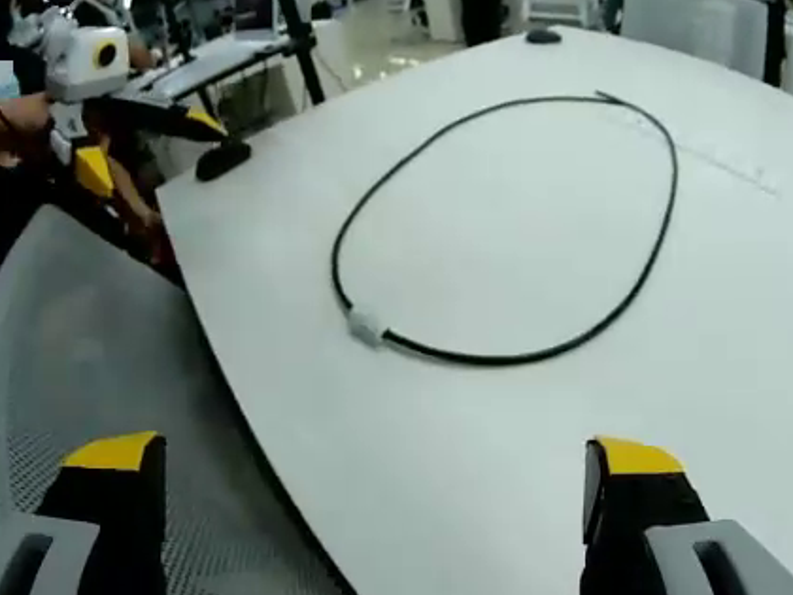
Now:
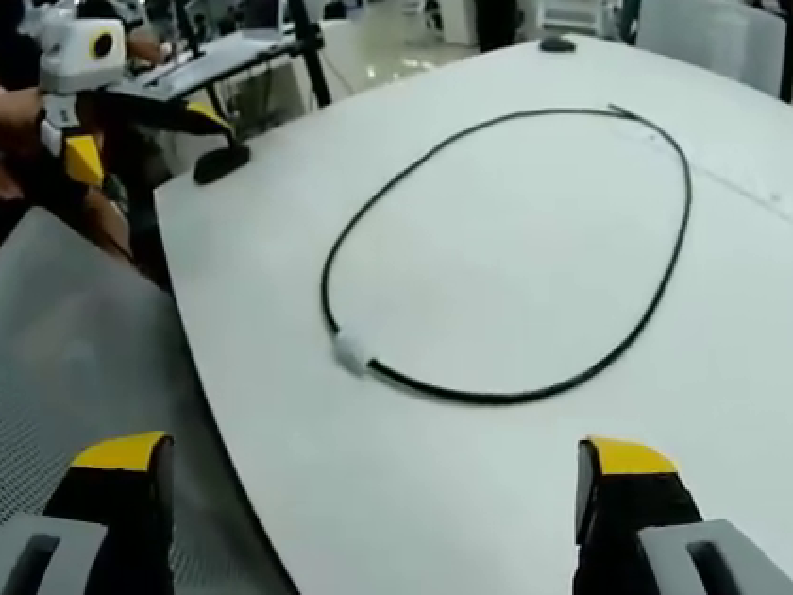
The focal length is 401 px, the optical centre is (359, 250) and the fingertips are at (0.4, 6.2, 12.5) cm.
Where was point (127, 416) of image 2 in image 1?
[145, 403]
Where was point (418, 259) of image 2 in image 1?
[421, 240]
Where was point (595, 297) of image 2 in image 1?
[587, 270]
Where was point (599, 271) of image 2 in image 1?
[590, 246]
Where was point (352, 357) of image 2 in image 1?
[366, 330]
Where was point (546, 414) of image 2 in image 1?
[544, 377]
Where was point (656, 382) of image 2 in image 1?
[647, 348]
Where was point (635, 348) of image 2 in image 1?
[627, 316]
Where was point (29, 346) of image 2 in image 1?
[46, 336]
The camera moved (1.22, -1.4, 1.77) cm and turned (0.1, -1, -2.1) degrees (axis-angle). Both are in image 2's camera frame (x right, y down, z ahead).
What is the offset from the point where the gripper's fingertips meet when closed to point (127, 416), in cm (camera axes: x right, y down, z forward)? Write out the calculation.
Same point in image 1: (145, 403)
Lens distortion: too large to triangulate
Depth by eye ≈ 24.8 cm
Right of the camera ≈ -17.6 cm
Down from the camera ≈ 12.6 cm
From the fingertips = (right, down, depth) − fingertips = (-17.6, 12.6, 24.8) − (0.4, 6.2, 12.5) = (-18.0, 6.4, 12.3) cm
Would closing now pinch that exact spot? no
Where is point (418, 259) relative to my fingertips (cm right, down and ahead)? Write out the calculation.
Same point in image 1: (421, 240)
Lens distortion: small
With the camera's turn undone = (421, 240) rotated by (-0.1, 1, 2.1) degrees = (428, 243)
Shift in y = 243 − 259 = -16 px
Pixels from centre = 243 − 250 = -7 px
Depth = (focal length × move down − pixels from centre × move ahead) ÷ shift = (401 × (-1.4) − (-7) × 1.77) ÷ (-16) = (-561.4 − (-12.39)) ÷ (-16) = -549.01 ÷ (-16) = 34.3 cm
Right of the camera = (x − centre x) × depth ÷ focal length = (418 − 359) × 34.3 ÷ 401 = 5.0 cm
Down from the camera = (y − centre y) × depth ÷ focal length = (259 − 250) × 34.3 ÷ 401 = 0.8 cm
From the fingertips = (right, down, depth) − fingertips = (5.0, 0.8, 34.3) − (0.4, 6.2, 12.5) = (4.6, -5.4, 21.8) cm
Would closing now pinch that exact spot? no
